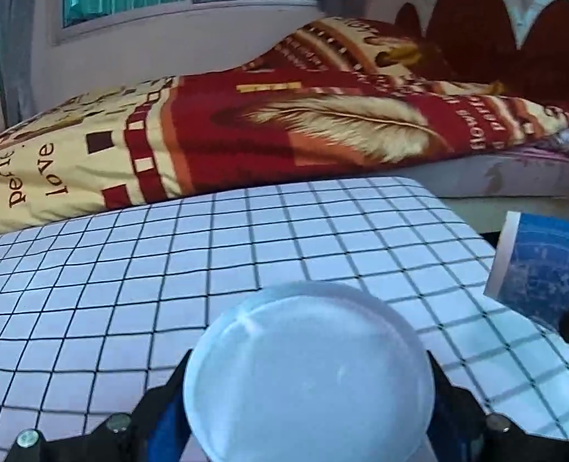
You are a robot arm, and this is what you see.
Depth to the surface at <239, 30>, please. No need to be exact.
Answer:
Approximately 1.65 metres.
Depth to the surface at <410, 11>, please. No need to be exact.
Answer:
Approximately 1.49 metres.
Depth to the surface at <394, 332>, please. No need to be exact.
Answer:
Approximately 0.09 metres.
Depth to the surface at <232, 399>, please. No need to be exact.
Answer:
Approximately 0.08 metres.
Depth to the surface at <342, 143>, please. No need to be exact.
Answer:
Approximately 0.51 metres.
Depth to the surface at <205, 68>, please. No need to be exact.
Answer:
Approximately 1.70 metres.
